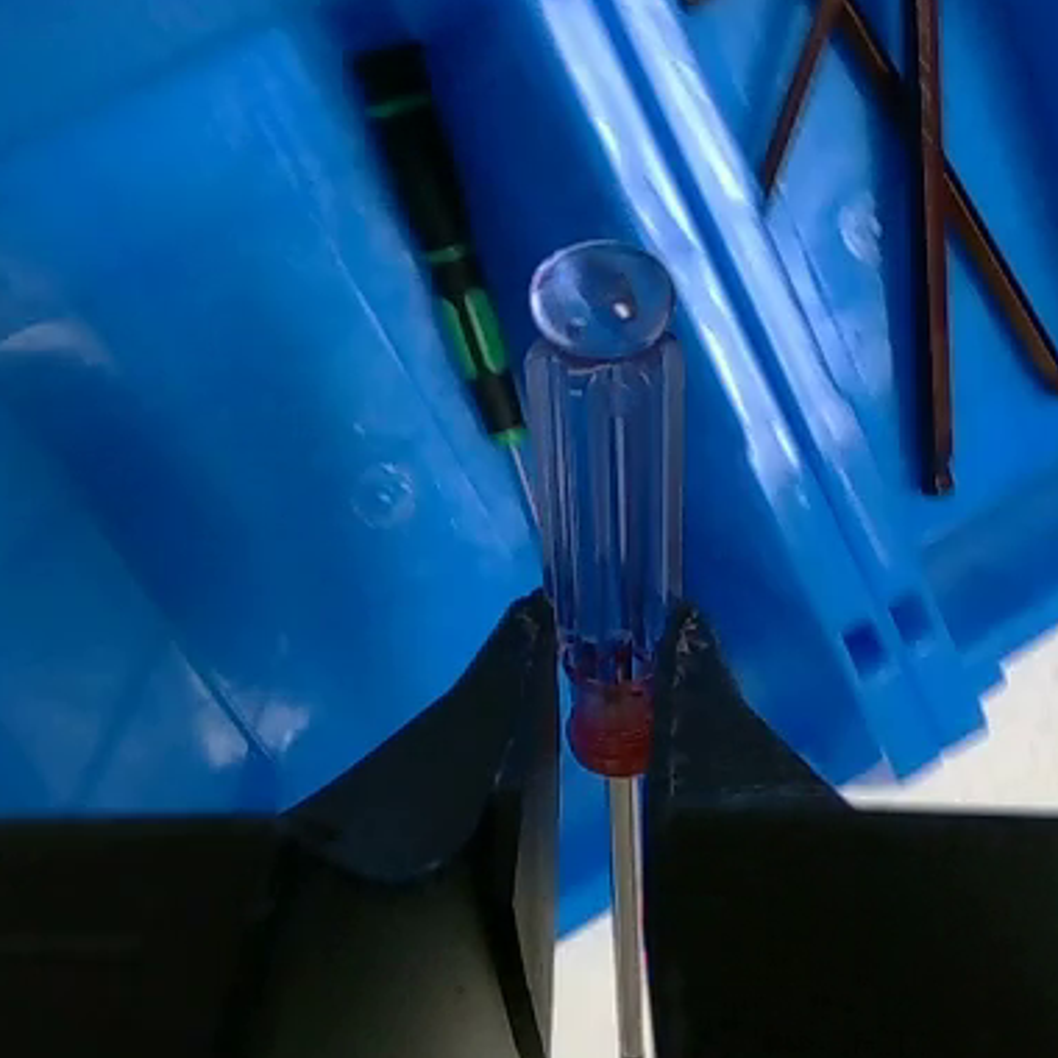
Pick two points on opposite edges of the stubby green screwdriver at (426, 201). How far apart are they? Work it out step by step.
True span ≈ 9.5 cm
Endpoints: (384, 48), (492, 437)
Span in the image = √((492 − 384)² + (437 − 48)²) = 404 px
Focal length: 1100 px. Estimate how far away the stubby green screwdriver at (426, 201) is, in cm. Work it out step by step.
Depth = focal length × true span ÷ span in the image = 1100 × 9.5 ÷ 404 = 25.9 cm
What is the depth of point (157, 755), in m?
0.235
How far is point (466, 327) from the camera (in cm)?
27.0
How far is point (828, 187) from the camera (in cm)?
29.6
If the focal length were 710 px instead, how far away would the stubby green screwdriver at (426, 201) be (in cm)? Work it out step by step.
Depth = focal length × true span ÷ span in the image = 710 × 9.5 ÷ 404 = 16.7 cm
